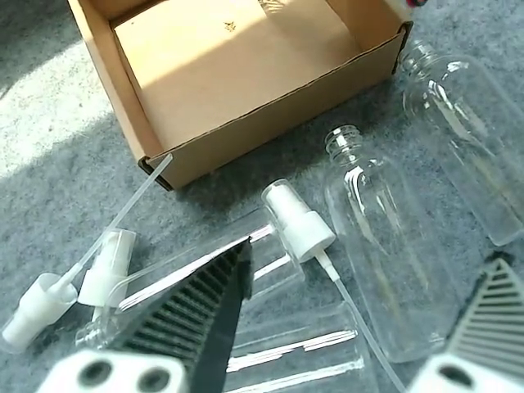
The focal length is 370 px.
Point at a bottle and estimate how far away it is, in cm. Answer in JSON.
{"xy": [470, 123], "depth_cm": 20.4}
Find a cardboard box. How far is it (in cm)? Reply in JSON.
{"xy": [206, 78], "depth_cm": 24.1}
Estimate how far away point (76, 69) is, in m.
0.26
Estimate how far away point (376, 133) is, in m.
0.21
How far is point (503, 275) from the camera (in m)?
0.10
